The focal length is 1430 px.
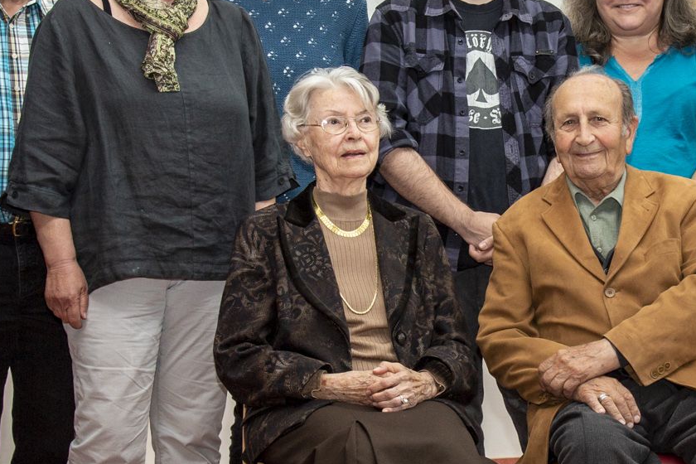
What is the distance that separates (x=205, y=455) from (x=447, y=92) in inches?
41.9

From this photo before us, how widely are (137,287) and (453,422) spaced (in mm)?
790

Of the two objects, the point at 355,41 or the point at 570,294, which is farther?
the point at 355,41

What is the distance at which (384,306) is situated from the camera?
3.11 meters

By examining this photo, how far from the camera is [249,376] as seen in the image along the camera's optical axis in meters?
3.00

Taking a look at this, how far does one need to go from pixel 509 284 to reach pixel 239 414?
0.81 metres

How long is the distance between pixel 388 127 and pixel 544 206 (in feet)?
1.33

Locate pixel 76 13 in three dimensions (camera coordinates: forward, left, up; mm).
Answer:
(3313, 618, 497)

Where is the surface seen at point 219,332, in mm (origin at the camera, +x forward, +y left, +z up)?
(3072, 274, -215)

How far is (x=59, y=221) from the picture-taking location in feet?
10.7

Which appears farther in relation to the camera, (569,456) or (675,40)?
(675,40)

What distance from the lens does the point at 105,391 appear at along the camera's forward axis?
10.6ft

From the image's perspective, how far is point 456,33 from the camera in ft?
11.9

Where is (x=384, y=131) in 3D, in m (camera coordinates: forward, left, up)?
(3.32, -0.09, 0.23)

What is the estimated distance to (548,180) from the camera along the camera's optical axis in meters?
3.28

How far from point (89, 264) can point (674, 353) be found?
4.29 ft

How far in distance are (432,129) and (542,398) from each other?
0.82 meters

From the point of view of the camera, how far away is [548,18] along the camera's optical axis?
3.67 m

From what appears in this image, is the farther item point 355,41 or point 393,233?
point 355,41

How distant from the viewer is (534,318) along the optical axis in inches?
125

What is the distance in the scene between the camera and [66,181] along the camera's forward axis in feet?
10.7
